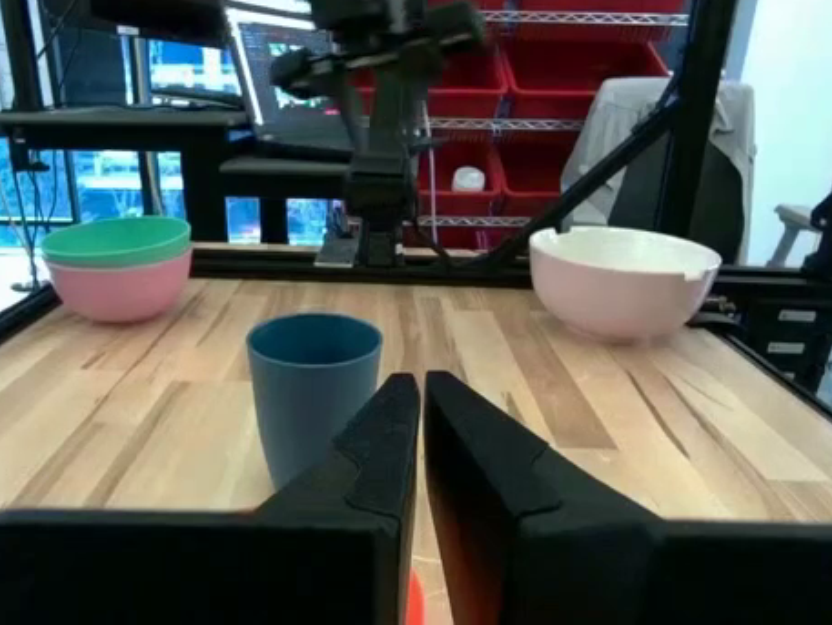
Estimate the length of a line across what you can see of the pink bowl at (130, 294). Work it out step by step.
Actual size ≈ 12.5 cm
Edge pixels: (60, 295), (187, 283)
Apparent size = √((187 - 60)² + (295 - 283)²) = 128 px
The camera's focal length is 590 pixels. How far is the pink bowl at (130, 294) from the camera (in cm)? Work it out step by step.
Depth = focal length × actual size / apparent size = 590 × 12.5 / 128 = 57.6 cm
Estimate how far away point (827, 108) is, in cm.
248.6
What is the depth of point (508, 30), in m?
1.99
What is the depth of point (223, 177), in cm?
106.9
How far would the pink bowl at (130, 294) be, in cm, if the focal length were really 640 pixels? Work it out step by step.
Depth = focal length × actual size / apparent size = 640 × 12.5 / 128 = 62.5 cm
